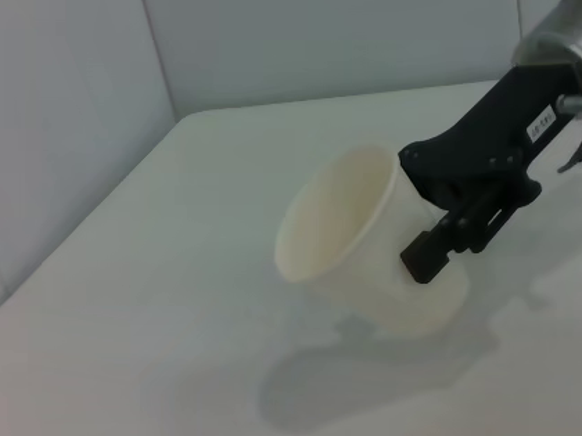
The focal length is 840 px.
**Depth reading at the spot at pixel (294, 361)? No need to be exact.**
49 cm

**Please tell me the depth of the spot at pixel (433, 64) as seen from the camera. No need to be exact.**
88 cm

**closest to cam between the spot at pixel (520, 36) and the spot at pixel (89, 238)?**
The spot at pixel (89, 238)

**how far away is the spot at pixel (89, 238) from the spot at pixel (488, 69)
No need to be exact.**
44 cm

